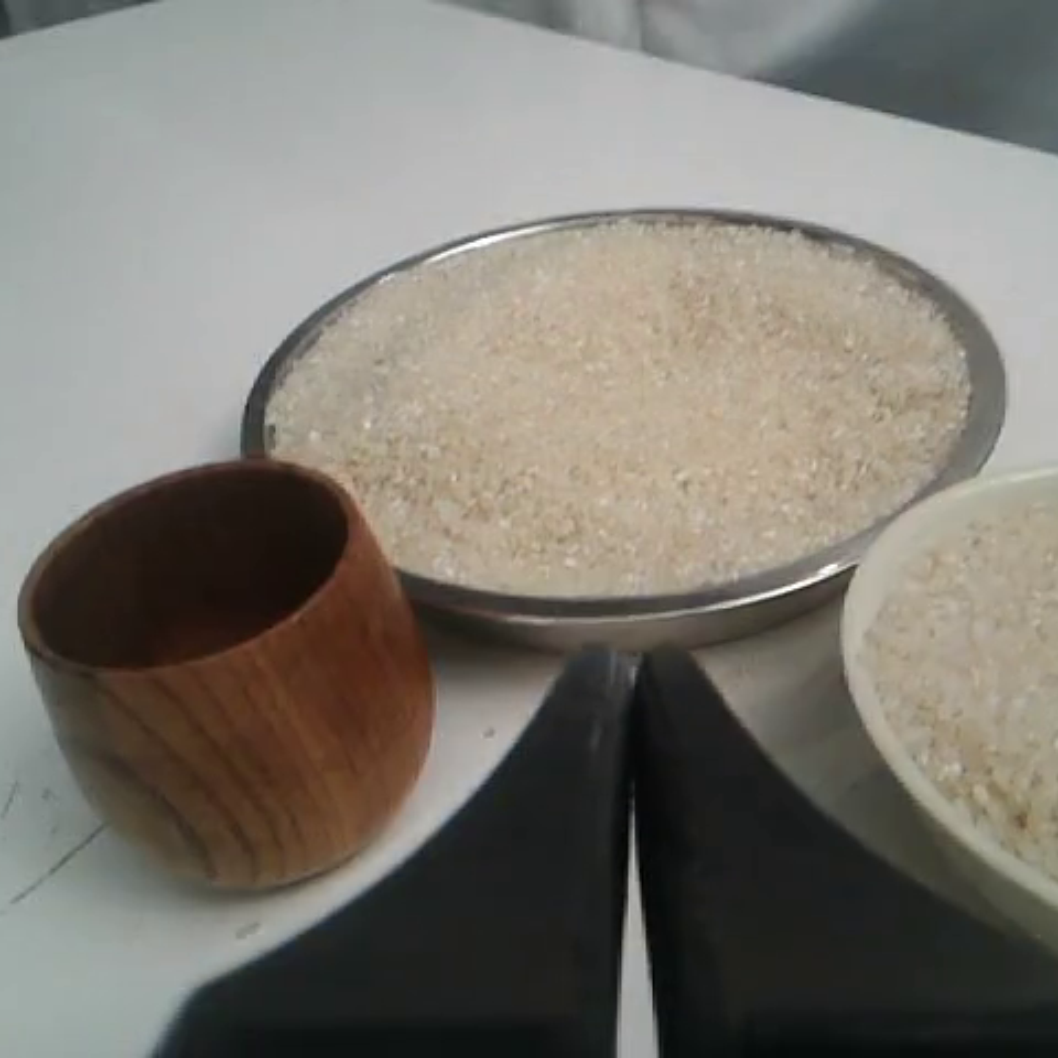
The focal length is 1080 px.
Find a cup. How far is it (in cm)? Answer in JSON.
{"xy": [221, 660], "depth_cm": 19.4}
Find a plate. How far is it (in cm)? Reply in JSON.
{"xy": [968, 455], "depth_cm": 29.8}
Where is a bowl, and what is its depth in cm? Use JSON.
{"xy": [948, 843], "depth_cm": 19.7}
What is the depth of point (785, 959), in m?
0.063
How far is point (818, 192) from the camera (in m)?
0.527
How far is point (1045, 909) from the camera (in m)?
0.187
